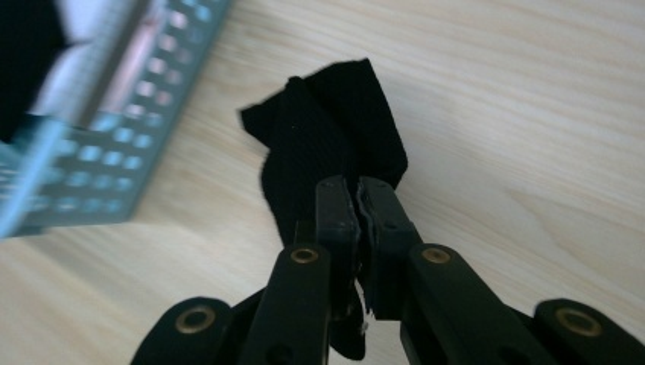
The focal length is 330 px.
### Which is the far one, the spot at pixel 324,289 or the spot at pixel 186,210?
The spot at pixel 186,210

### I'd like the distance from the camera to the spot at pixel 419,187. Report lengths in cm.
Approx. 19.1 cm

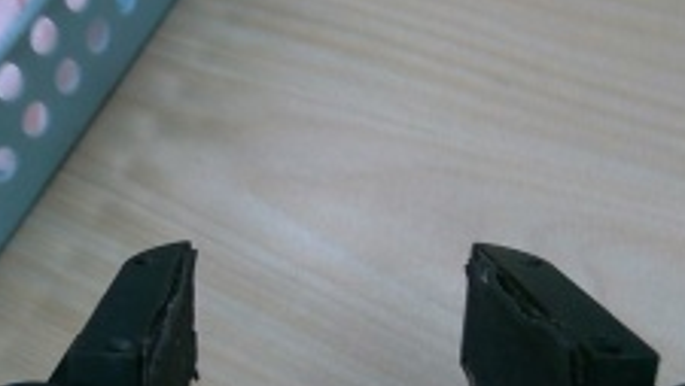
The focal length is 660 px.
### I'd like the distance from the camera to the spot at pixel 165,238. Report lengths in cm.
Approx. 17.5 cm

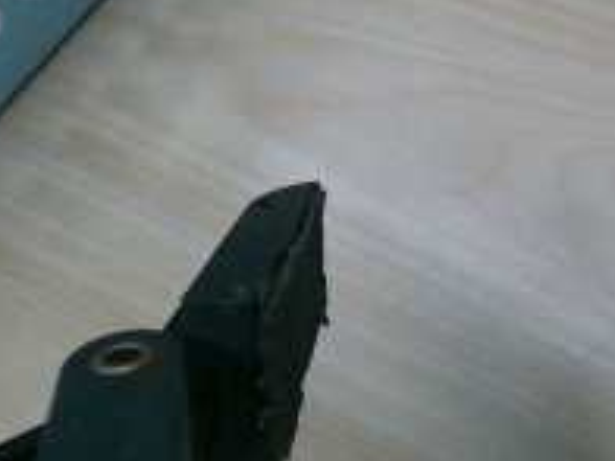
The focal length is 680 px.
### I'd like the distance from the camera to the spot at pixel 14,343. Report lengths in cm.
Approx. 15.0 cm

